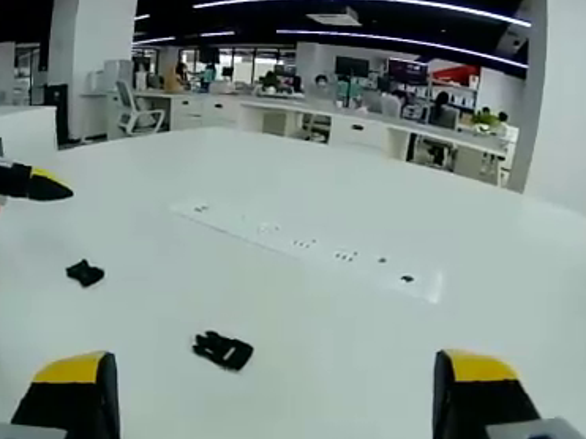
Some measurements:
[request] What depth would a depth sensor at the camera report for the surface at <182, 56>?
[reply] 4.5 m
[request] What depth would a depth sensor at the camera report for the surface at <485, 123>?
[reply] 3.8 m
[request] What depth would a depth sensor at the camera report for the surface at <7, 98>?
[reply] 3.5 m
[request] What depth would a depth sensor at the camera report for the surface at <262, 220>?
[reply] 0.4 m
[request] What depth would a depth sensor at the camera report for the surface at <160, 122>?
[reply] 3.0 m
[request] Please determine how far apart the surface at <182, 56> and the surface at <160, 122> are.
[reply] 2.3 m
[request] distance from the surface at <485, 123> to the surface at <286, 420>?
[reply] 4.7 m
